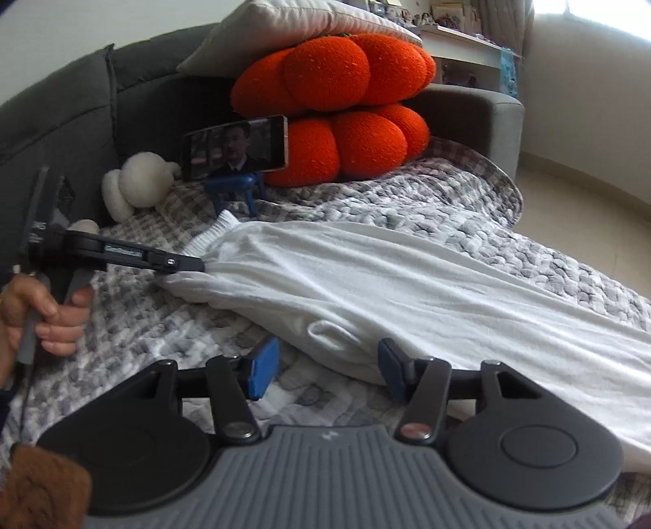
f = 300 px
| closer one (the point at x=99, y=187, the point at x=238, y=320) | the point at x=238, y=320 |
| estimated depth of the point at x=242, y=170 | 0.378 m |
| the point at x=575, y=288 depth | 0.203 m |
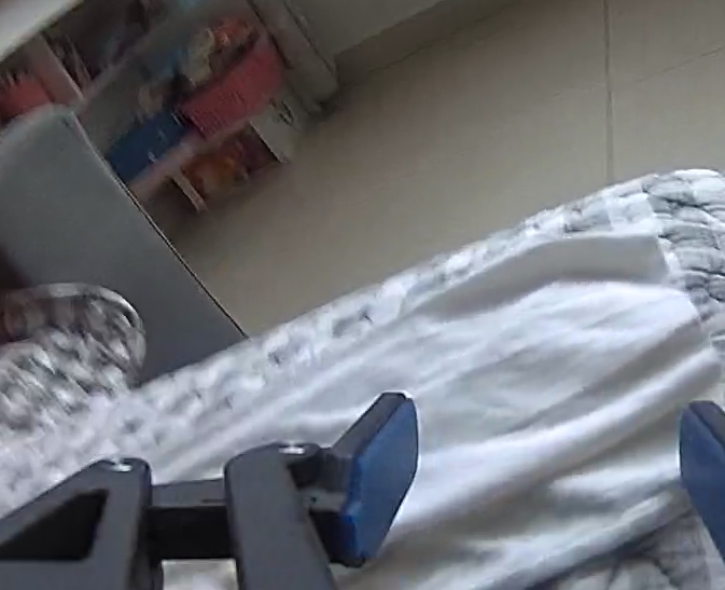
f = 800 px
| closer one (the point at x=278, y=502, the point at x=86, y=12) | the point at x=278, y=502 |
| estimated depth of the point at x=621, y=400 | 0.196 m |
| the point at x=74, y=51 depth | 1.769 m |
